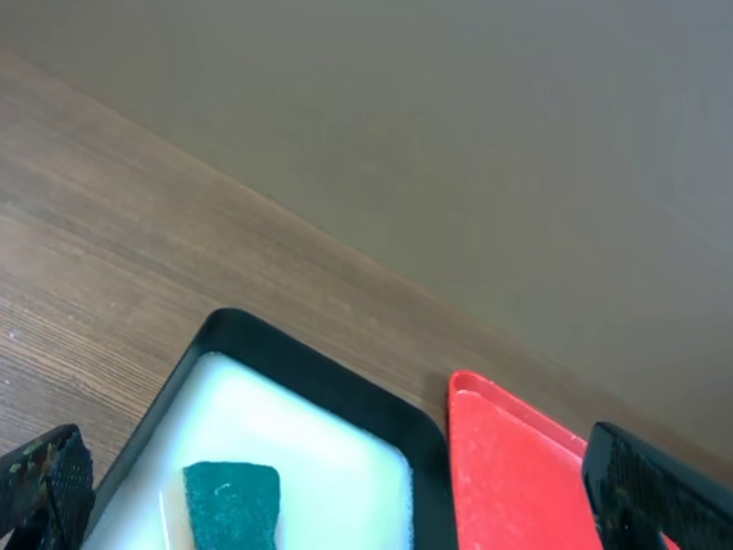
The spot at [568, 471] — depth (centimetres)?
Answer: 48.8
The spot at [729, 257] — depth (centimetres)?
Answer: 63.1
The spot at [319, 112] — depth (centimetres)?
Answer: 55.3
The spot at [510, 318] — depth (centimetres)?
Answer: 67.3
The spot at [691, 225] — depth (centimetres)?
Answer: 61.1
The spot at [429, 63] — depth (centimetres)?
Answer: 53.0
